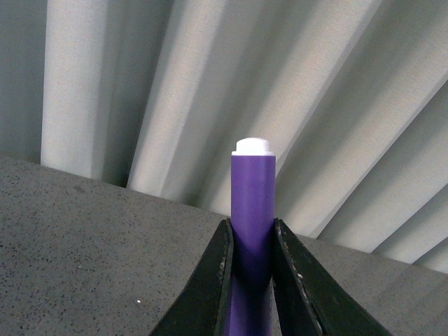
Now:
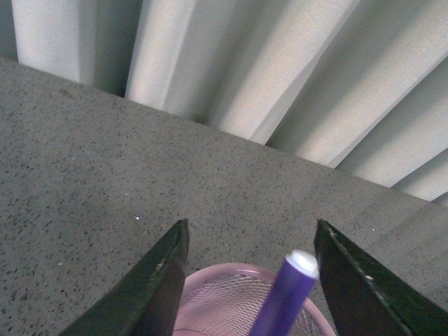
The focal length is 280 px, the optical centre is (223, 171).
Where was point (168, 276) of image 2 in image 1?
on the gripper
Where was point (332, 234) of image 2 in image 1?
on the gripper
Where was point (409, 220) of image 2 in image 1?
[391, 285]
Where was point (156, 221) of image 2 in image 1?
[154, 303]
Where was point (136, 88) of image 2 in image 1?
[138, 177]
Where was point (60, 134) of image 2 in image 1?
[74, 227]
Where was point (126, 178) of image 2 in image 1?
[128, 263]
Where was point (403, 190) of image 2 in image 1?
[383, 254]
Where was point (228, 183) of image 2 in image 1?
hidden
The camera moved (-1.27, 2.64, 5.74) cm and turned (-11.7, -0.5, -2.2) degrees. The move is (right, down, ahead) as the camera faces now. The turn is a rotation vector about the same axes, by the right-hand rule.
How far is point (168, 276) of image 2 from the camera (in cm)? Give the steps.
In image 1: it moves with the camera, so can't triangulate
Depth by eye ≈ 7.5 cm
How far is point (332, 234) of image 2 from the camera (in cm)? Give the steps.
In image 1: it moves with the camera, so can't triangulate
Depth by eye ≈ 9.0 cm
